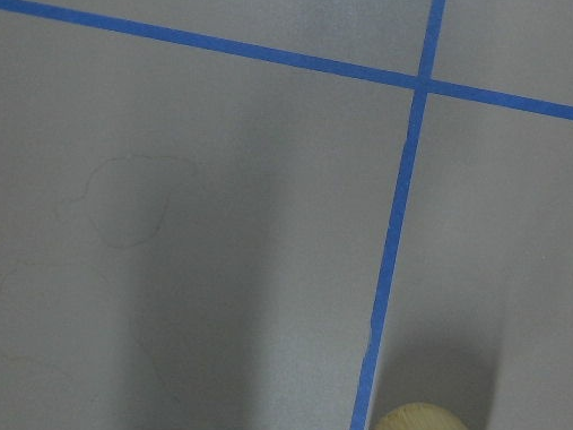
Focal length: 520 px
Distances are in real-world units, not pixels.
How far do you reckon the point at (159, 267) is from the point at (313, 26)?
approximately 211 millimetres
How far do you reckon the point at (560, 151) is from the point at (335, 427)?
approximately 261 millimetres
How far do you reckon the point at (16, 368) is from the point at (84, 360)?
approximately 50 millimetres
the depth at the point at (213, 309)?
approximately 388 millimetres
